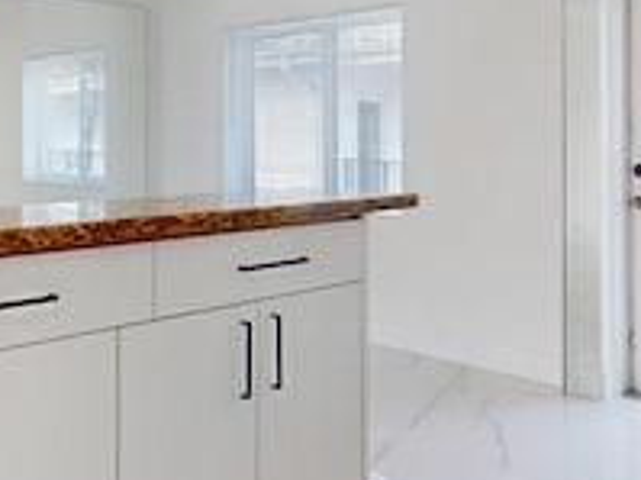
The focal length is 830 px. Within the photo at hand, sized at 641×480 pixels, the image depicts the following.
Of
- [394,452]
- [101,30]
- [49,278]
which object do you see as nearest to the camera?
[49,278]

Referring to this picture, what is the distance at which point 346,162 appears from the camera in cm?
518

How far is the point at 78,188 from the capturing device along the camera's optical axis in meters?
7.21

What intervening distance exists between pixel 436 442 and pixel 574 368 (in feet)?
2.71

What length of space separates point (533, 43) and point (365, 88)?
1.36m

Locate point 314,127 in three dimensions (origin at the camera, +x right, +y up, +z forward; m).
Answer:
(0.00, 0.74, 5.44)

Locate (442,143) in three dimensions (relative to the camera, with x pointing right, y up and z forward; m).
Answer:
(0.67, 0.52, 4.41)

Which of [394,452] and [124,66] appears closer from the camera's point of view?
[394,452]

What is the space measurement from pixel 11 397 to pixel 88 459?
197 mm

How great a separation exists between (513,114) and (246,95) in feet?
8.36

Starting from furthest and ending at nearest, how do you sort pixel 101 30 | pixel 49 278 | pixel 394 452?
pixel 101 30 > pixel 394 452 > pixel 49 278

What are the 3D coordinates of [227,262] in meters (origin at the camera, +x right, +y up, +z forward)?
(-0.18, -0.04, 1.93)

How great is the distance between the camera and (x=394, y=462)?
3.27 metres

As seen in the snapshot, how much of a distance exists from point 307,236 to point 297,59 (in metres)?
3.69

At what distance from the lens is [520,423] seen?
11.6ft

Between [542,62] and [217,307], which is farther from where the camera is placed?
[542,62]

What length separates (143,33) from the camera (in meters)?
6.74

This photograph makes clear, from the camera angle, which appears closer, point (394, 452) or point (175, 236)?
point (175, 236)

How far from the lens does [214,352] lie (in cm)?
193

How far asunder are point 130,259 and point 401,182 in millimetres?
3126

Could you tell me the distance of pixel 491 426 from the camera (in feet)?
11.6

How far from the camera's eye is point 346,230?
6.94 feet

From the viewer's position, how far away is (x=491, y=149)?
4.14 metres
